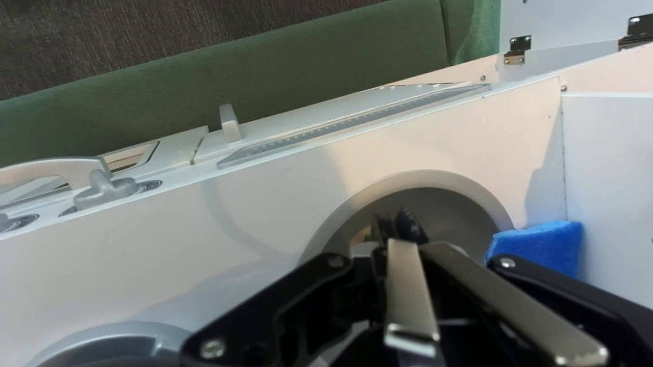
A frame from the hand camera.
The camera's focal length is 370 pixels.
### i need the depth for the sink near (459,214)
26.0 centimeters

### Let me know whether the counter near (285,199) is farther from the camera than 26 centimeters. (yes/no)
No

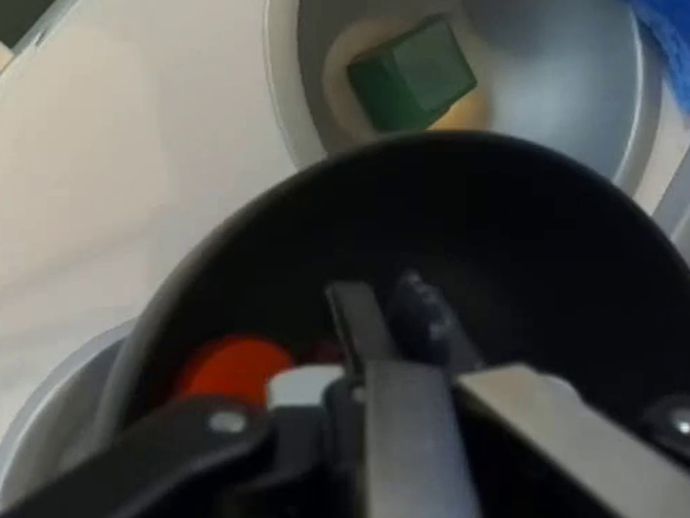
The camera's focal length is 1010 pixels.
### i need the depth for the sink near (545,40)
40.3 centimeters

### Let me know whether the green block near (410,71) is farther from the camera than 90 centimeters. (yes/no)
No

